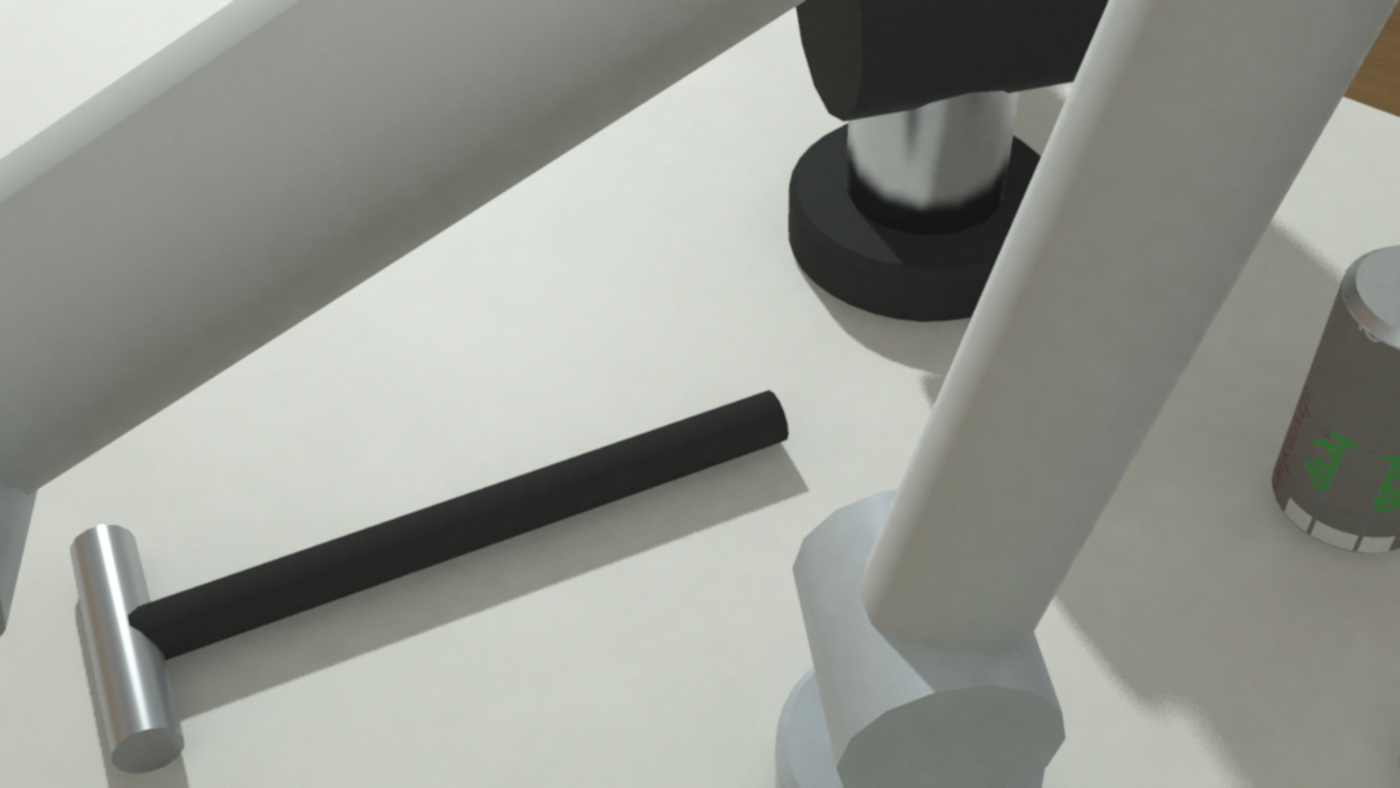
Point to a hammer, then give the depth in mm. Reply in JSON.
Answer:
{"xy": [358, 564], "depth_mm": 632}

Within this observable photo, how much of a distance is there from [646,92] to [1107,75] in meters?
0.12

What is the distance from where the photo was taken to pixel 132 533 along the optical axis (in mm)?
675

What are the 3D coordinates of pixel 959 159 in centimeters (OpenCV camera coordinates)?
(12.2, -11.1, 71.9)

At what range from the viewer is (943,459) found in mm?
432

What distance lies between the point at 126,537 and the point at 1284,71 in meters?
0.51

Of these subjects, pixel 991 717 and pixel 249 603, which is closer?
pixel 991 717

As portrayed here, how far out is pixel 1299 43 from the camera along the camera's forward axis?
1.053ft

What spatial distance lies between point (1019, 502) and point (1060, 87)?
0.54m

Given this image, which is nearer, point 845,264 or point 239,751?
point 239,751

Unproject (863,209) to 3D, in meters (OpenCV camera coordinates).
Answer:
(0.082, -0.092, 0.762)

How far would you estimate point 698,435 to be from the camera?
67.5 cm

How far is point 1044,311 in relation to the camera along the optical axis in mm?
384

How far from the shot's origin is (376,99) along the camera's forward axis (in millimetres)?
263

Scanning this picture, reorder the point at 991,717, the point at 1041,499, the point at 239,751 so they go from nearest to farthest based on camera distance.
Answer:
the point at 1041,499, the point at 991,717, the point at 239,751

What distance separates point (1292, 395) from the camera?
2.350 ft

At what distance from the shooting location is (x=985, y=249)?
29.22 inches

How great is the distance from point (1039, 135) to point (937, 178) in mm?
165
